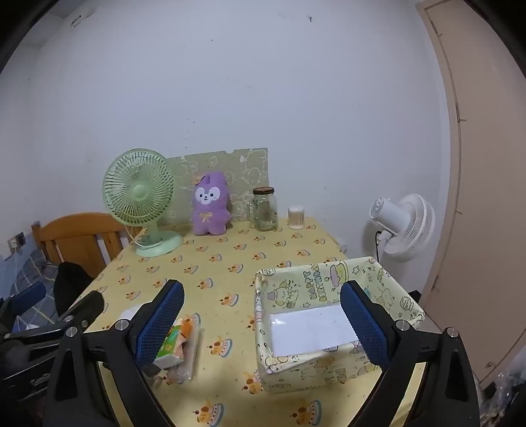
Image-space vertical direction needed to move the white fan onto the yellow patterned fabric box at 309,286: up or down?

Down.

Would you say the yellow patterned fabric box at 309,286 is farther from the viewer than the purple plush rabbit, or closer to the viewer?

Closer.

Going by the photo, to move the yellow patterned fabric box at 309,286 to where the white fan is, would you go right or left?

Right.

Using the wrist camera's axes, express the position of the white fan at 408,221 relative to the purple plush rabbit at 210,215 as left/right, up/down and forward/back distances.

Right: 29.3 inches / down: 0.7 inches / back: 1.2 inches.

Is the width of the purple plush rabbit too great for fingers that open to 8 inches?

No.

